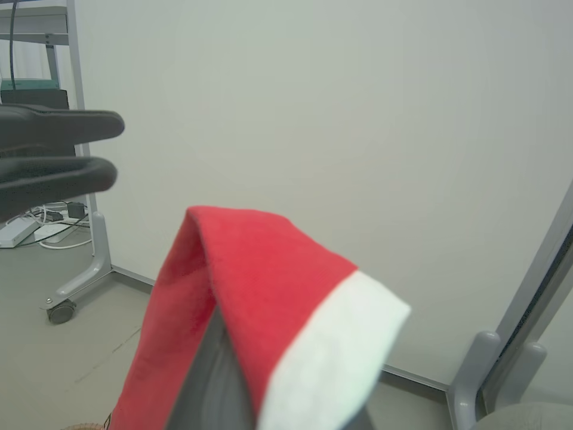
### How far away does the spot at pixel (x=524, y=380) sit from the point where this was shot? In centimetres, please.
55.9

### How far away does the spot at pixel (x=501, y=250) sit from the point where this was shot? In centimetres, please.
49.4

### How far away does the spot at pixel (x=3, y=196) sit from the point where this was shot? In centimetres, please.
10.0

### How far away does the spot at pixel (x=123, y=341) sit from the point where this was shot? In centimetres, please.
69.0

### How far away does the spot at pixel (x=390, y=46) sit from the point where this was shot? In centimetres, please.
44.0

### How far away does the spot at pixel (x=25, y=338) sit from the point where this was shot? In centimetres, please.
65.4

